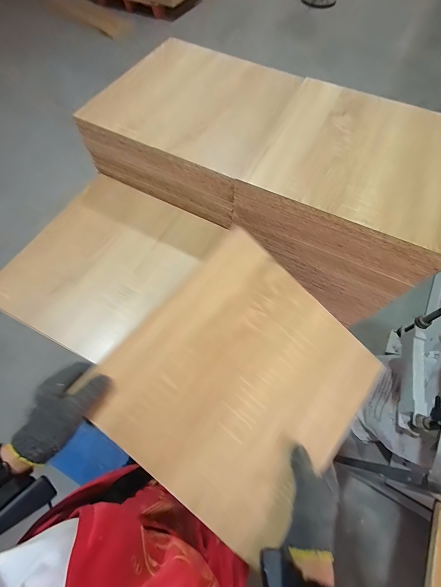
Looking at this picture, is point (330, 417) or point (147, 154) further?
point (147, 154)

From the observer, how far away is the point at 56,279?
0.539 m

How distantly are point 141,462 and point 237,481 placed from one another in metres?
0.140

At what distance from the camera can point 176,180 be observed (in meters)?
0.568

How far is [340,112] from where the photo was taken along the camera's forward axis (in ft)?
1.887

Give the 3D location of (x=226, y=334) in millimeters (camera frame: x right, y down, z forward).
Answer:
(9, 66, 441)

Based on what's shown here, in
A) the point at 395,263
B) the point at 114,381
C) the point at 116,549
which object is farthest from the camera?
the point at 395,263

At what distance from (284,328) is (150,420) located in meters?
0.250

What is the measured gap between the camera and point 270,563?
358 mm

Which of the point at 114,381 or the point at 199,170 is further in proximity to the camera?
the point at 199,170

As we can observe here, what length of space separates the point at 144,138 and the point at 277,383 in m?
0.508

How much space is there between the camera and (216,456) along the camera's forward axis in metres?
0.404

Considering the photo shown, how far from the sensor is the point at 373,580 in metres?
1.091

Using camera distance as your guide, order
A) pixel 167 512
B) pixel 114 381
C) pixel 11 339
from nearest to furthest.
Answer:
1. pixel 114 381
2. pixel 167 512
3. pixel 11 339

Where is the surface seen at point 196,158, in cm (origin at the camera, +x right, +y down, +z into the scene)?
(-4.5, -25.1, 51.4)

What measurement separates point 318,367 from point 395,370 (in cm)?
99.4

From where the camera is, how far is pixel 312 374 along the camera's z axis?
1.473 ft

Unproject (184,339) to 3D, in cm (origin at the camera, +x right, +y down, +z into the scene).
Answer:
(-5.5, 6.9, 41.9)

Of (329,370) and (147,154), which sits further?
(147,154)

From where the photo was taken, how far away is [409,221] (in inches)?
17.17

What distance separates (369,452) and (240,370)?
47.84 inches

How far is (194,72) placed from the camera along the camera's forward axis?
63.4cm

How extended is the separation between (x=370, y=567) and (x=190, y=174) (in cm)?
159.2
